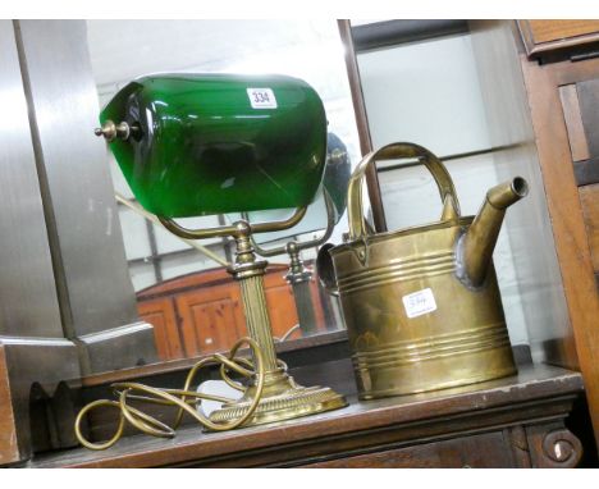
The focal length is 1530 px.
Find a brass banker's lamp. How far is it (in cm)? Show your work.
Position in the image: (224, 177)
Endpoints: (196, 74), (286, 417)
Apparent span = sqrt((286 - 196)^2 + (417 - 74)^2) = 355 px
Physical span: about 40.1 cm
Depth = focal length * physical span / apparent span = 1530 * 40.1 / 355 = 172.8 cm
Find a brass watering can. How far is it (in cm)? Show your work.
Position in the image: (423, 289)
Endpoints: (420, 146), (423, 389)
Apparent span = sqrt((423 - 420)^2 + (389 - 146)^2) = 243 px
Physical span: about 27.2 cm
Depth = focal length * physical span / apparent span = 1530 * 27.2 / 243 = 171.3 cm
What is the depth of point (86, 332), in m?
2.030
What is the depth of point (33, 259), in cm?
197.7
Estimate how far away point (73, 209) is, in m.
2.067
